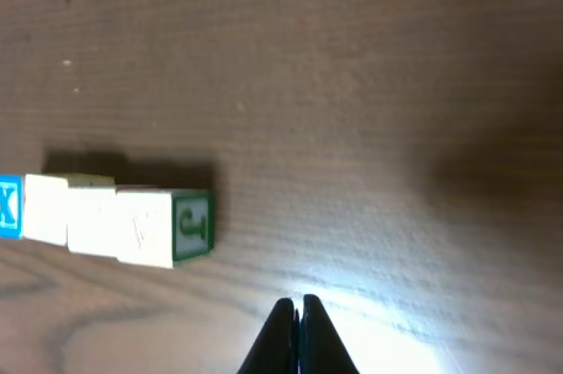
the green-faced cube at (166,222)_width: 4 cm
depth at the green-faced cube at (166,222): 16 cm
